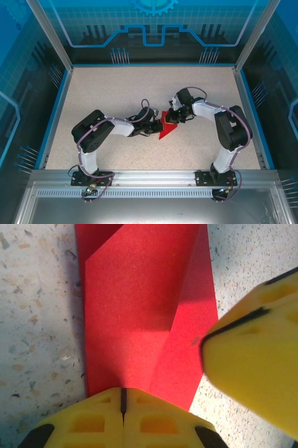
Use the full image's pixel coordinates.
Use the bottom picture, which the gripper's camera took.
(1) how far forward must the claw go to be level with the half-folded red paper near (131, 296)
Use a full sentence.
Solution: In the gripper's forward direction, the gap from the tips to the half-folded red paper near (131, 296) measures 12 millimeters.
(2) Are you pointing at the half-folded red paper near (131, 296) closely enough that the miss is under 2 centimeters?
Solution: No.
